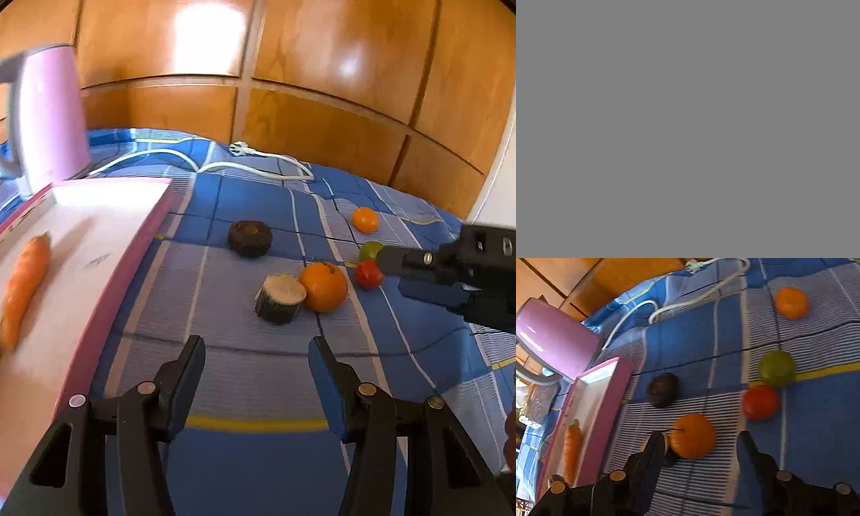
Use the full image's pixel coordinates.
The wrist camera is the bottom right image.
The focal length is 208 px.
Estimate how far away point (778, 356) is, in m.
0.157
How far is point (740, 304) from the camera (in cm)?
25.0
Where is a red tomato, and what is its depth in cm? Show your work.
Pixel: (760, 402)
Endpoints: (741, 401), (780, 401)
Span in pixels = 780 - 741 = 39 px
Physical span ≈ 3.0 cm
Distance from the camera = focal length · physical span / span in pixels = 208 · 3.0 / 39 = 16.0 cm
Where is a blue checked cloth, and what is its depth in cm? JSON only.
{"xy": [857, 432], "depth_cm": 11.2}
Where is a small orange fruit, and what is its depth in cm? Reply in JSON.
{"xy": [791, 302], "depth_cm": 18.4}
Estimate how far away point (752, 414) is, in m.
0.157
